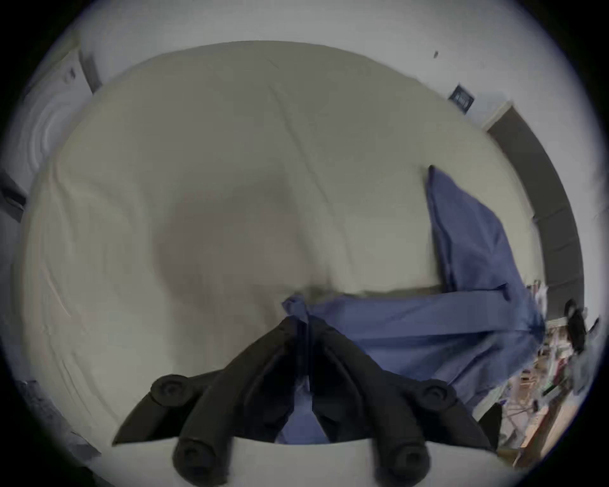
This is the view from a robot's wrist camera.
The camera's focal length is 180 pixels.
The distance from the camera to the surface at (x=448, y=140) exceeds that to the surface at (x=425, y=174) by 7.4cm.
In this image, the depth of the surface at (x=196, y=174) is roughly 13.6cm.
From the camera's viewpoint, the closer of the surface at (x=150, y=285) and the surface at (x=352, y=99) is the surface at (x=150, y=285).
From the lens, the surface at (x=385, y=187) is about 17.1cm away.
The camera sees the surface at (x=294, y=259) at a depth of 13.1cm.
